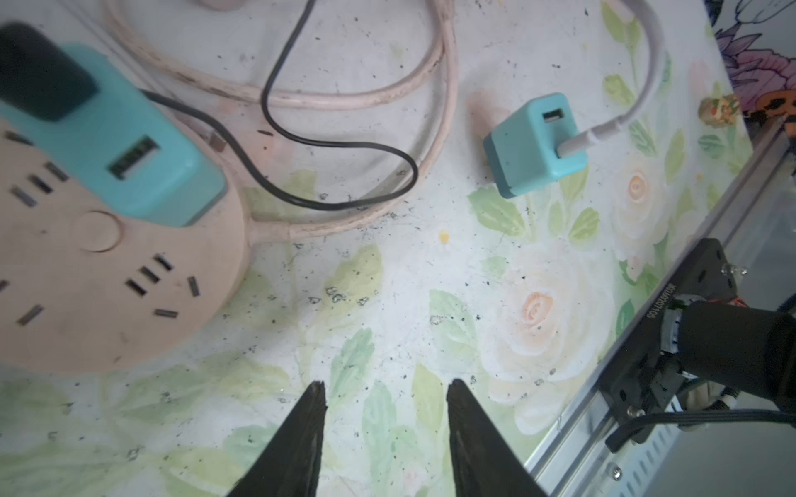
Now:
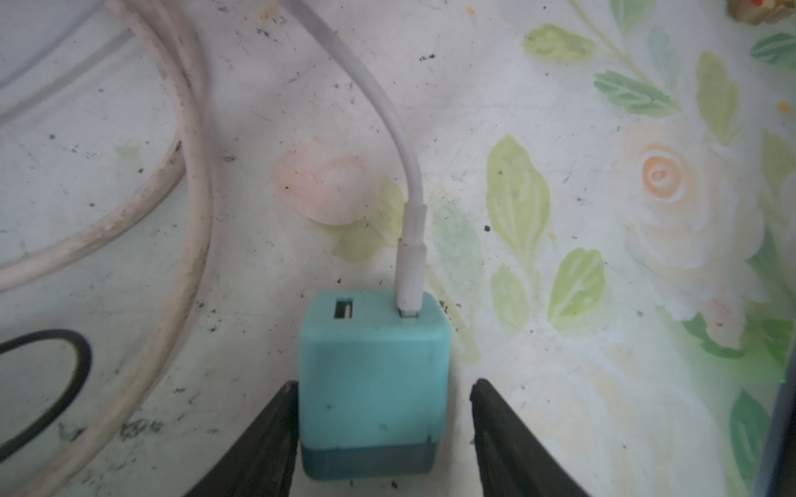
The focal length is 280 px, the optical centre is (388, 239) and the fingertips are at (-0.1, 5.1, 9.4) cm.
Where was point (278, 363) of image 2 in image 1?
[451, 208]
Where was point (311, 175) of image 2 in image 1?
[486, 111]
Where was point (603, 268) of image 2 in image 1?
[597, 222]
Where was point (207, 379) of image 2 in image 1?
[419, 201]
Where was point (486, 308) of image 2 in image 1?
[545, 219]
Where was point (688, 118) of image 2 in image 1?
[658, 162]
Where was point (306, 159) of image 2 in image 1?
[484, 100]
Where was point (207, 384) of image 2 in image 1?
[418, 204]
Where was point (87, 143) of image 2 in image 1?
[375, 34]
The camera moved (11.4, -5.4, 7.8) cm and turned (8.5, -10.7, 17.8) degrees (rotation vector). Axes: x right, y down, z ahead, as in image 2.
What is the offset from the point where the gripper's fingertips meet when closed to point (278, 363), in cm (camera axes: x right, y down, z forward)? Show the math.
In image 1: (451, 208)
Lens distortion: small
With the camera's turn undone = (451, 208) rotated by (-8.5, 10.7, -17.8) degrees = (500, 222)
Disparity in x = 500 − 278 = 222 px
Pixels from centre = 500 − 388 = 112 px
Depth = (focal length × move right − pixels from centre × move ahead) / disparity = (280 × 11.4 − 112 × 7.8) / 222 = (3192 − 873.6) / 222 = 2318.4 / 222 = 10.4 cm
Right of the camera ≈ -4.1 cm
Down from the camera ≈ 4.4 cm
Offset = (right, down, depth) − fingertips = (-4.1, 4.4, 10.4) − (-0.1, 5.1, 9.4) = (-4.0, -0.7, 1.0) cm
Between the fingers? maybe
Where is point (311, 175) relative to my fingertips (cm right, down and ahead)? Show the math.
In image 1: (486, 111)
Lens distortion: small
With the camera's turn undone = (486, 111) rotated by (-8.5, 10.7, -17.8) degrees = (500, 119)
Disparity in x = 500 − 311 = 189 px
Pixels from centre = 500 − 388 = 112 px
Depth = (focal length × move right − pixels from centre × move ahead) / disparity = (280 × 11.4 − 112 × 7.8) / 189 = (3192 − 873.6) / 189 = 2318.4 / 189 = 12.3 cm
Right of the camera ≈ -3.4 cm
Down from the camera ≈ -2.6 cm
Offset = (right, down, depth) − fingertips = (-3.4, -2.6, 12.3) − (-0.1, 5.1, 9.4) = (-3.3, -7.7, 2.9) cm
Between the fingers? no
